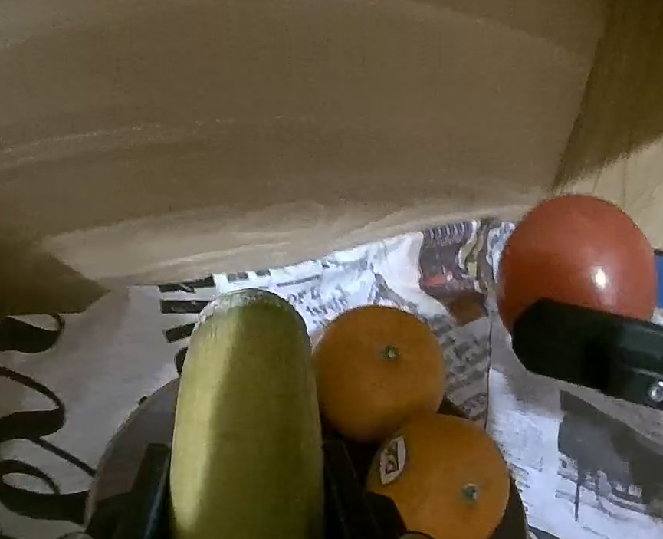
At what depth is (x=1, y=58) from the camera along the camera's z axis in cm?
15.8

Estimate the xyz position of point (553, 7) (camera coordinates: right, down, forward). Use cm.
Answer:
(18.6, -21.3, 30.6)

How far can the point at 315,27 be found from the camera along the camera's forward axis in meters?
0.236

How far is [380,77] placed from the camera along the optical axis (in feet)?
0.908

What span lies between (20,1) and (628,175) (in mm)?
453

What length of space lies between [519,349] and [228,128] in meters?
0.195

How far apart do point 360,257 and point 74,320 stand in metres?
0.211

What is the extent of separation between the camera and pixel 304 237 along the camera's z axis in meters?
0.320

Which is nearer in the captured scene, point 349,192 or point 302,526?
point 302,526

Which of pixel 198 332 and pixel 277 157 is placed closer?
pixel 198 332

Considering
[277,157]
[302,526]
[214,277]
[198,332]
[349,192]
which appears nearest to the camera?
[302,526]

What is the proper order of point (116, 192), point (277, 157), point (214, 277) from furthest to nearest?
1. point (214, 277)
2. point (277, 157)
3. point (116, 192)

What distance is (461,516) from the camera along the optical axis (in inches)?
6.12

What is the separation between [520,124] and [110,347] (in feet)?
1.166

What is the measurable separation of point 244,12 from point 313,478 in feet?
0.707

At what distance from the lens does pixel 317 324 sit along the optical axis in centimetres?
31.4

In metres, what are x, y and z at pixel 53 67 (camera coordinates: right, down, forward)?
(-0.121, -0.099, 0.176)

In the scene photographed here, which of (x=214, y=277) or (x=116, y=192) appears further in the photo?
(x=214, y=277)

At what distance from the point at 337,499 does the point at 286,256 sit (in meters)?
0.240

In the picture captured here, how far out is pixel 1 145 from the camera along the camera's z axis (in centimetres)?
17.9

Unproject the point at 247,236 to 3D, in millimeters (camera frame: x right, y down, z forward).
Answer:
(-52, -21, 294)

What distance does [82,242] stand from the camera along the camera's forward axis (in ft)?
0.765

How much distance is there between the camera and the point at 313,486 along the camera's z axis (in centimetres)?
9.0
